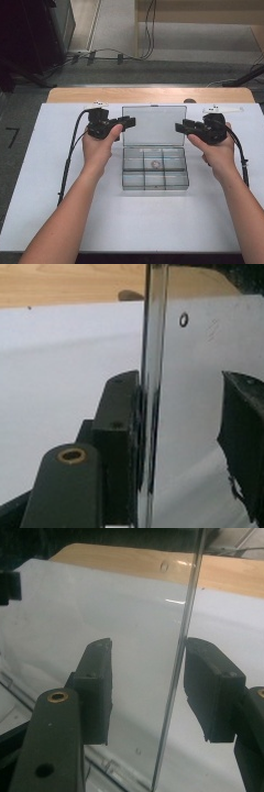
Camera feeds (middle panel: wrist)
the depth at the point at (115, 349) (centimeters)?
The camera is 29.1 cm from the point at (115, 349).
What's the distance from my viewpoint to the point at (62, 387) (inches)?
9.3 in, roughly.
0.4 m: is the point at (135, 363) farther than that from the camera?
no
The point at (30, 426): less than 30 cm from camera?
yes
